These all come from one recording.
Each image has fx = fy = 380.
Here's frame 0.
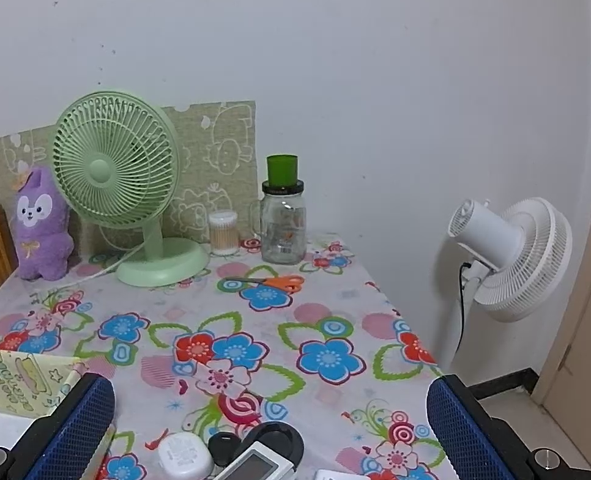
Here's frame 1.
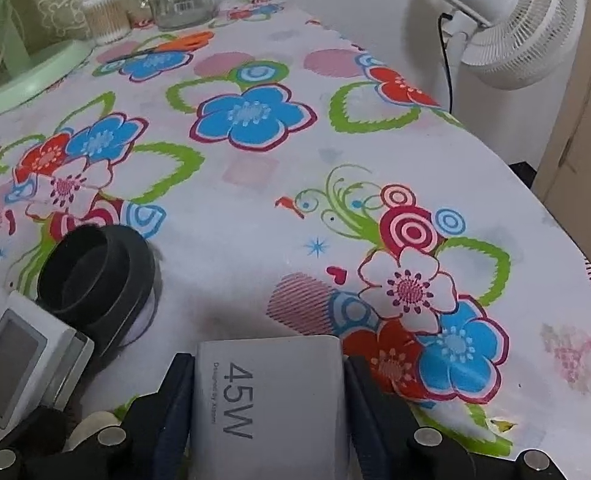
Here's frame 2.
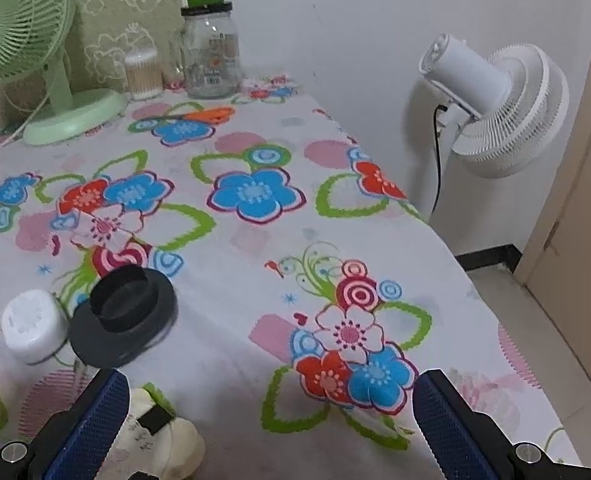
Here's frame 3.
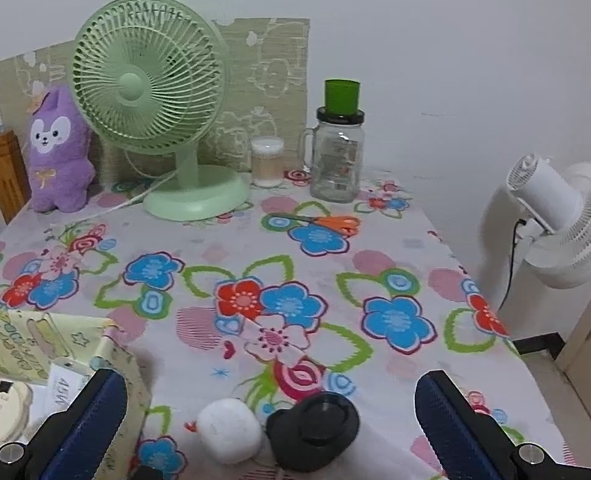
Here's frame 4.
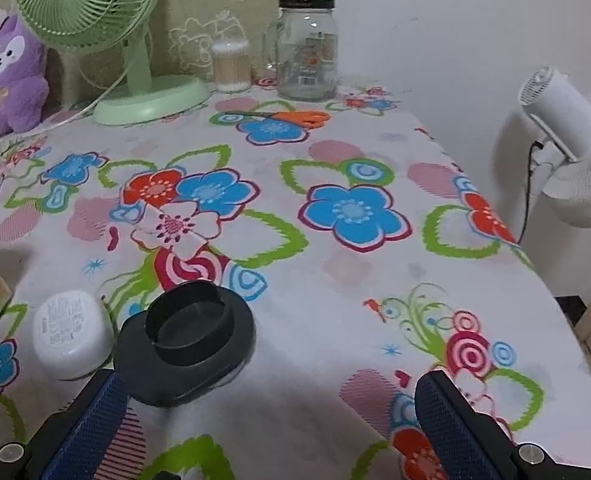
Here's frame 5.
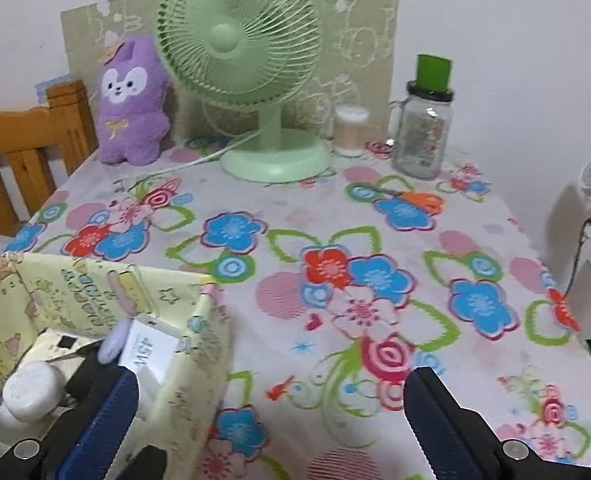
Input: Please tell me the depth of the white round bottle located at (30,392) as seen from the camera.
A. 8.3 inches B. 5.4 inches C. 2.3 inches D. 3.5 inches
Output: A
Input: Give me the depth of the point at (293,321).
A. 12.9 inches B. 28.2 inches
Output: A
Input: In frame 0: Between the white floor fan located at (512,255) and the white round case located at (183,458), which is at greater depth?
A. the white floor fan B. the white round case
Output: A
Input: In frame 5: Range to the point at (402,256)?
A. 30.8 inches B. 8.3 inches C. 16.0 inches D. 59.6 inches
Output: C
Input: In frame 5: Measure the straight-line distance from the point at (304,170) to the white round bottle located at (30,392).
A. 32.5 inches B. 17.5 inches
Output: B
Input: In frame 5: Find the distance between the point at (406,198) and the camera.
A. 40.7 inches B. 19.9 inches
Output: B
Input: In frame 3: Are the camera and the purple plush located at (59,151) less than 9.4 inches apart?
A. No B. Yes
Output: A
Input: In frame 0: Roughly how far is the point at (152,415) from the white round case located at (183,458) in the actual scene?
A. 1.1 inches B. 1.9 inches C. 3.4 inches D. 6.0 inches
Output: C
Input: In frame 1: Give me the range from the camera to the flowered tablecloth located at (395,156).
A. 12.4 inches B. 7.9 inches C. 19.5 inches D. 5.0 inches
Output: B
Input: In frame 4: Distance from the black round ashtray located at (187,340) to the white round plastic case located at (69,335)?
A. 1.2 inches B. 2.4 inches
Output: B
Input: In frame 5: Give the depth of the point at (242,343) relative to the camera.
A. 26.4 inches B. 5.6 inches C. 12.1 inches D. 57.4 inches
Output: C
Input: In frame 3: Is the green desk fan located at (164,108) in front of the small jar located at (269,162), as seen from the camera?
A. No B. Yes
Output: B
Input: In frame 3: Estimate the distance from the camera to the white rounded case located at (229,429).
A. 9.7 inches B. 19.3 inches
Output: A
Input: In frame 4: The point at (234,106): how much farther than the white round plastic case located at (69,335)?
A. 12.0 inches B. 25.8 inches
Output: A
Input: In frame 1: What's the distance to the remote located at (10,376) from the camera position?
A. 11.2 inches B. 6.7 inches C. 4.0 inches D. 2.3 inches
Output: C
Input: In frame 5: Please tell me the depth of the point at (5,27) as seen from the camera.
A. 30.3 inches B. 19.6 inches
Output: B
